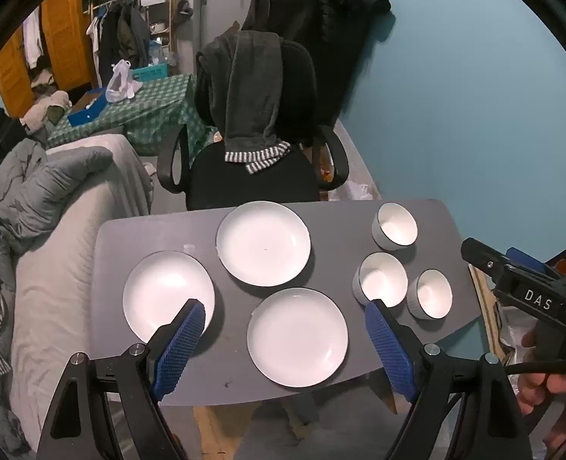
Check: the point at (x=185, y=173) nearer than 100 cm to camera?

yes

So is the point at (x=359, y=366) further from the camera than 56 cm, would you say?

no

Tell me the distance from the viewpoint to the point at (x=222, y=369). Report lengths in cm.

32 cm or so.

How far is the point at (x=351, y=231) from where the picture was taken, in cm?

Estimated at 48 cm.

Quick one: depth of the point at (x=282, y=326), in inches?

15 in from the camera.

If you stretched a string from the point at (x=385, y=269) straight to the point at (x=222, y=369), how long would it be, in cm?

About 35 cm apart.

